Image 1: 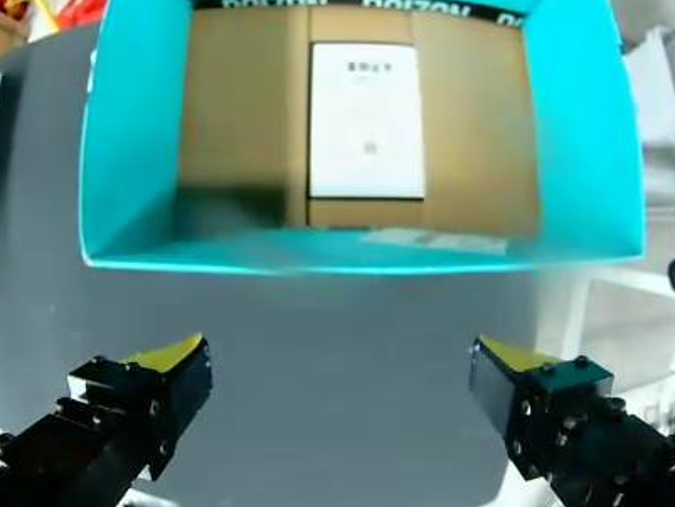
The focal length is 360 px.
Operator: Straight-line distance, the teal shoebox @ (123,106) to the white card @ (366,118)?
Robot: Roughly 8.9 in
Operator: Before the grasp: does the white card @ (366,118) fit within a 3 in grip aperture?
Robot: No
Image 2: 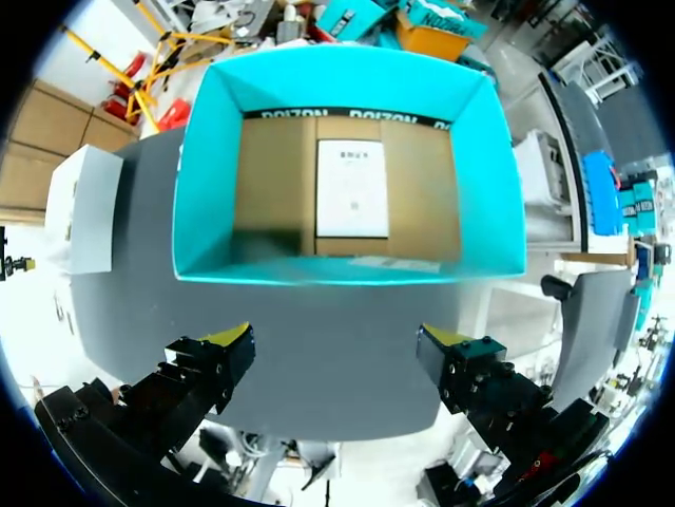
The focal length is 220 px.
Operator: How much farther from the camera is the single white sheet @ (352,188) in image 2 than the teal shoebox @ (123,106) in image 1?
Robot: 4.4 in
